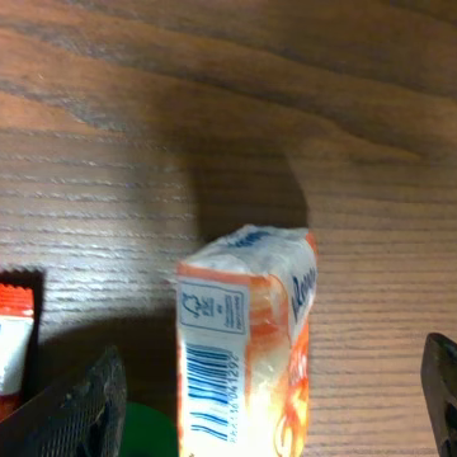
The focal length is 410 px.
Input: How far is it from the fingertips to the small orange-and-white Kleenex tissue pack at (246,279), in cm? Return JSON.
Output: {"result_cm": 2.4}
